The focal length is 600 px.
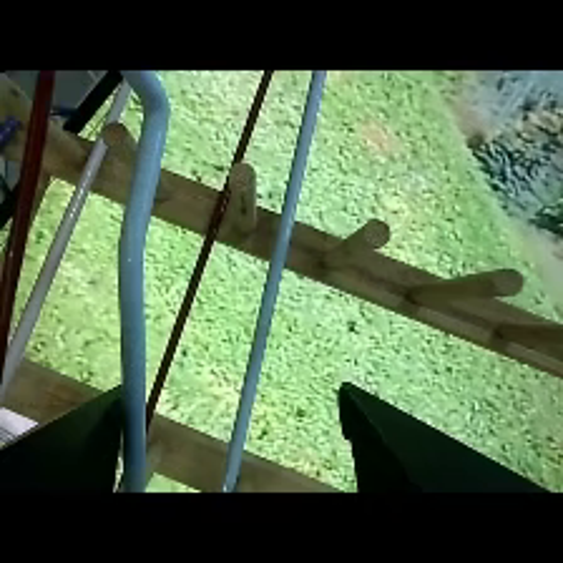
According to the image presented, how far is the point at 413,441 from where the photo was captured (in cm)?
12.3

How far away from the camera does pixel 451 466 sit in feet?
0.37

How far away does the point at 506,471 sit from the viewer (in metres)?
0.11

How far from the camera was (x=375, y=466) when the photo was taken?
0.13m

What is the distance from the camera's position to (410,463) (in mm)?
116
